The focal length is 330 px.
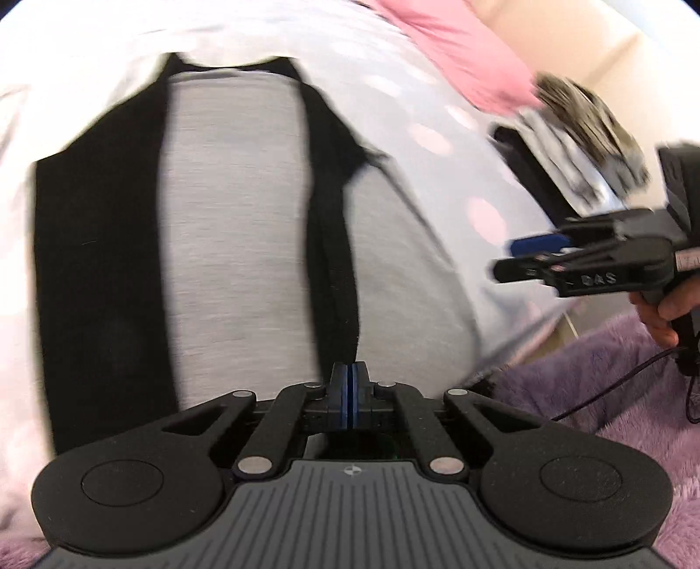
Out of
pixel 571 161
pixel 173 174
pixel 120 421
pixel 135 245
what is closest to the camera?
pixel 120 421

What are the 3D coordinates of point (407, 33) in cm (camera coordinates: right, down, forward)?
(16.3, -77.4, 74.8)

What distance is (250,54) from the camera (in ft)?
1.31

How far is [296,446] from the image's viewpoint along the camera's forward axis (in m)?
0.07

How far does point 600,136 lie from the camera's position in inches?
12.75

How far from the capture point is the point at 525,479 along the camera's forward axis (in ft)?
0.16

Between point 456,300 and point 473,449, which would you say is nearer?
point 473,449

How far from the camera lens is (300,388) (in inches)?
4.03

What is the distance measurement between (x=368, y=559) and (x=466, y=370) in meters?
0.27

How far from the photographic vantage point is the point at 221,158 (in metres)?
0.28

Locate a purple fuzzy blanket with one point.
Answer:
(612, 416)

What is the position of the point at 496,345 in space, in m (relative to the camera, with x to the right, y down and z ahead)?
(0.149, 0.057, 0.316)

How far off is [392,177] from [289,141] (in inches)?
4.81

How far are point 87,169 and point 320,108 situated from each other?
0.911 feet

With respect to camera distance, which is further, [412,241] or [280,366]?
[412,241]

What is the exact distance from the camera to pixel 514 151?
19.44 inches

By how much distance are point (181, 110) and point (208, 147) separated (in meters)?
0.08

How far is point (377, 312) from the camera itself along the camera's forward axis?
26.9cm
